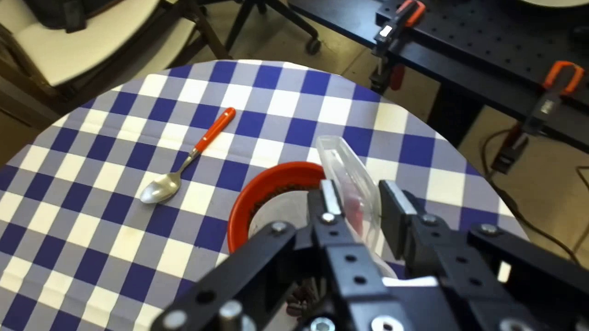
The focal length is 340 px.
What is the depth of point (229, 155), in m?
0.518
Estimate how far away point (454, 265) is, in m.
0.096
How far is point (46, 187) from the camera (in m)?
0.570
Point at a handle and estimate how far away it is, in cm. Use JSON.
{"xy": [215, 130], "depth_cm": 53.0}
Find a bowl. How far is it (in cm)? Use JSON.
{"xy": [240, 221], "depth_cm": 42.3}
